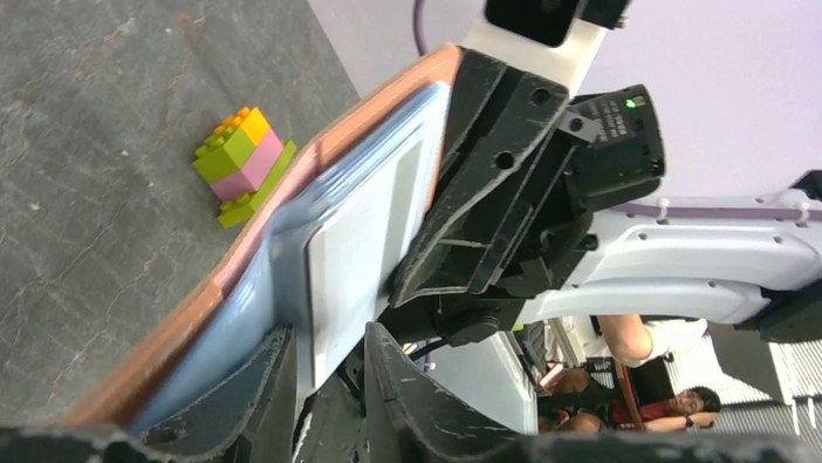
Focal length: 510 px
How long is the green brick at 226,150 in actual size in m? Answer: 0.043 meters
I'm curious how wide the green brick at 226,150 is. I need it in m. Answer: 0.027 meters
